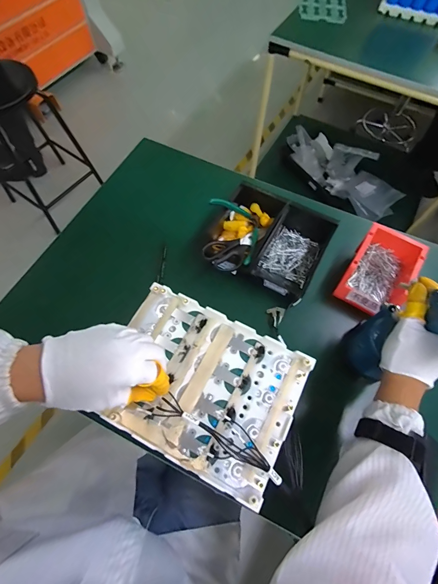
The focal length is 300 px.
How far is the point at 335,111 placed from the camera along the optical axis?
218.9cm

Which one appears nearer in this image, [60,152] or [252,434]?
[252,434]

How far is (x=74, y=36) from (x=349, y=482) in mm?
2867

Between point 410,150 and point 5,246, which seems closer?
point 410,150

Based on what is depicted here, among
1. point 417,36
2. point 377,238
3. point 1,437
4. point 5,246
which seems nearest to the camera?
point 377,238

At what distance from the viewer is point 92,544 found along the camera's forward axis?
0.320 m

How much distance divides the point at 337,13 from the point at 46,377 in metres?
1.511

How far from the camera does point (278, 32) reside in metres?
1.068

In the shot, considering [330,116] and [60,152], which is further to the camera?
[330,116]

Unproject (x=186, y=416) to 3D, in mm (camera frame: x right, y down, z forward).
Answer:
(-36, 141, 343)

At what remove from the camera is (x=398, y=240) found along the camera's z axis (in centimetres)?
58.7

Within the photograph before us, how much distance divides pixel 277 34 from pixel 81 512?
1418 mm

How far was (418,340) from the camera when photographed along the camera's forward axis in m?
0.359

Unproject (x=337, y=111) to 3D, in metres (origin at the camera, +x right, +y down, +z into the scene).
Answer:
(0.854, -1.301, 2.179)

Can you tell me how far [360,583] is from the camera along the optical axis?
254 mm

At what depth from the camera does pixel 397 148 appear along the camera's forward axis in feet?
6.249

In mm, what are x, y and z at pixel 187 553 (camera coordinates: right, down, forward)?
(-45, 375, 434)

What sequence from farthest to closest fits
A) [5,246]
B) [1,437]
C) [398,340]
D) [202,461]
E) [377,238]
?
[5,246] → [1,437] → [377,238] → [398,340] → [202,461]

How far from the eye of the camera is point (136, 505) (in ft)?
1.452

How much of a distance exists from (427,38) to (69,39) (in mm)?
2191

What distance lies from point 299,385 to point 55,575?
12.24 inches

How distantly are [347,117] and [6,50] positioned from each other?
2.222 metres

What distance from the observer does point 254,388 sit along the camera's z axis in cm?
37.5
